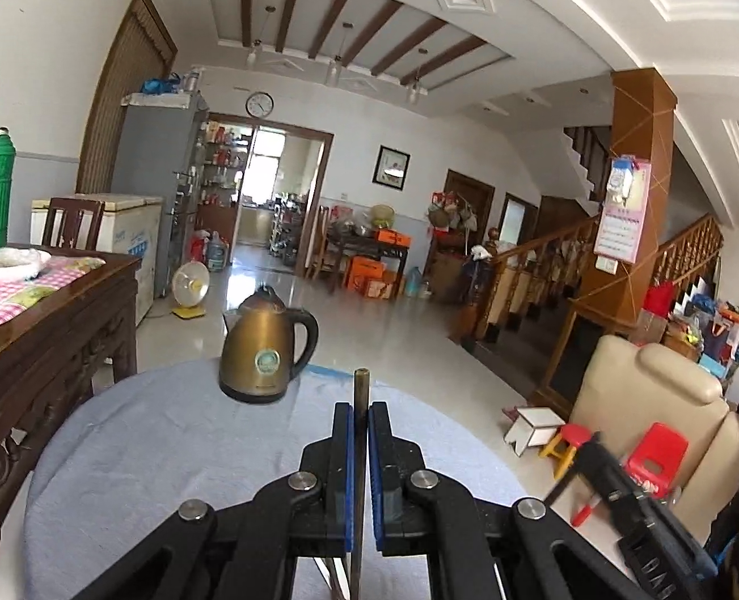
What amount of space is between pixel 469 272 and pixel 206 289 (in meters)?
2.40

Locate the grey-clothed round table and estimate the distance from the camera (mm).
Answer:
(146, 454), 425 mm

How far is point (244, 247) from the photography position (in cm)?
484.3

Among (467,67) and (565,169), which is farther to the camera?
(565,169)

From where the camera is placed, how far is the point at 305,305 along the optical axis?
349.6 cm

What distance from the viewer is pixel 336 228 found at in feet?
14.53

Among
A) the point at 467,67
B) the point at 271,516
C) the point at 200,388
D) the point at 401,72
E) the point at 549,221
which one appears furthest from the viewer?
the point at 549,221

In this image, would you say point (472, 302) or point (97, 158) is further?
point (472, 302)

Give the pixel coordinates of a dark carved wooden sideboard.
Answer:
(15, 387)

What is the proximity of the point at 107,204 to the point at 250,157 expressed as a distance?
11.105 feet

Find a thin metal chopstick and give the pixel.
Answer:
(360, 387)

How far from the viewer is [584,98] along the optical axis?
274.2cm

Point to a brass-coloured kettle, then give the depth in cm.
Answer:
(264, 356), 64.4 cm

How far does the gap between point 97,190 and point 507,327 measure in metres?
4.02

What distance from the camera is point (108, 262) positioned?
680 mm

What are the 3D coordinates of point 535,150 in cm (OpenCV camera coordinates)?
(269.7, -245.6, 484.5)

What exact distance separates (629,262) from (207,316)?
10.134ft

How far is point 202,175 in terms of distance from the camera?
389.3 cm

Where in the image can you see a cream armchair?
[655,404]

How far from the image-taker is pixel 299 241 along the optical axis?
15.940 feet

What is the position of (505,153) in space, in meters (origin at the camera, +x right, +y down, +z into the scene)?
(2.305, -2.514, 5.234)

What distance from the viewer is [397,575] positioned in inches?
13.62
